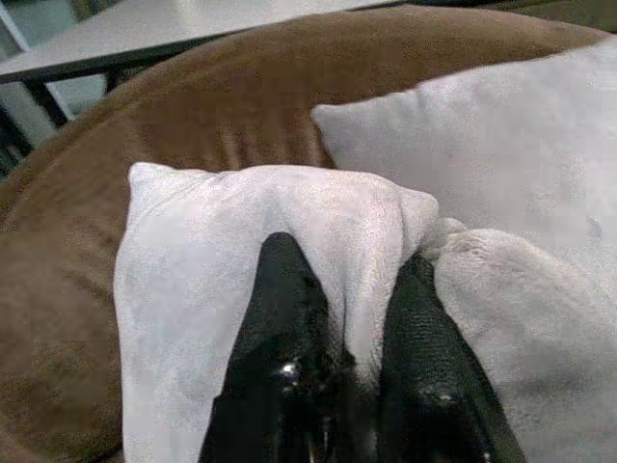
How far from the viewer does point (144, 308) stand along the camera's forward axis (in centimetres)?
13.1

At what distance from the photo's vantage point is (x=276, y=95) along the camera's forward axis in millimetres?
482

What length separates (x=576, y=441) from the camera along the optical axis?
2.50 inches

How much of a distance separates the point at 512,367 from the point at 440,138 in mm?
291

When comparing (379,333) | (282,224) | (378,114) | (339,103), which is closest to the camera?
(379,333)

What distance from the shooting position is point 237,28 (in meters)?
0.591

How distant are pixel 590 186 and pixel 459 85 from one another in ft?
0.439

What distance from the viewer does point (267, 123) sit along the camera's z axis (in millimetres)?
486

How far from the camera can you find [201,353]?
0.107 meters

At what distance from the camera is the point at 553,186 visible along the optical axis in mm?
300

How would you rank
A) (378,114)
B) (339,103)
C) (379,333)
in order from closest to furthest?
1. (379,333)
2. (378,114)
3. (339,103)

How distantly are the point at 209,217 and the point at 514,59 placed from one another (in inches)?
16.79

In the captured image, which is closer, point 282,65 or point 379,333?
point 379,333

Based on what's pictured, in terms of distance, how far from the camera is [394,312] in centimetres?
6.3

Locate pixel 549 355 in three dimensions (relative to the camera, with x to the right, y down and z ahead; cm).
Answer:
(3.9, 2.1, 6.4)

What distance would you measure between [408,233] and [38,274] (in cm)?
47.7

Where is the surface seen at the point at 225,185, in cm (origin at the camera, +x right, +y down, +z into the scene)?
(-2.9, -1.5, 13.4)

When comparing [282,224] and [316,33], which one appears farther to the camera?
[316,33]

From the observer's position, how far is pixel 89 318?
458mm

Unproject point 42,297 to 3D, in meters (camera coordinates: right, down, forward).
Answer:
(-0.292, 0.075, 0.430)

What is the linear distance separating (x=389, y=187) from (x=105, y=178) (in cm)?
46.9

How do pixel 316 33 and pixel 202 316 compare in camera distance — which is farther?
pixel 316 33
